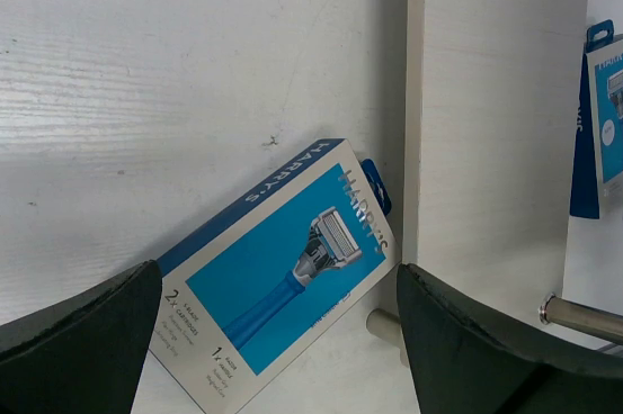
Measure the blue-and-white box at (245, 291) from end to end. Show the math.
Real span ≈ 18.6 cm
Opposite edges: (164, 365), (367, 182)
Span in the image = √((367 - 164)² + (365 - 182)²) = 273 px
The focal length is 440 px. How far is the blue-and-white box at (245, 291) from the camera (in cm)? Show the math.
Distance = focal length × real span / span in the image = 440 × 18.6 / 273 = 30.0 cm
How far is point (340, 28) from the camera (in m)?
0.339
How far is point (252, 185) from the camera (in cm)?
32.0
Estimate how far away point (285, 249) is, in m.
0.303
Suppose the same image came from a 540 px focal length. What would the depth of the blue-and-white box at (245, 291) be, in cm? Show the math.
Distance = focal length × real span / span in the image = 540 × 18.6 / 273 = 36.8 cm
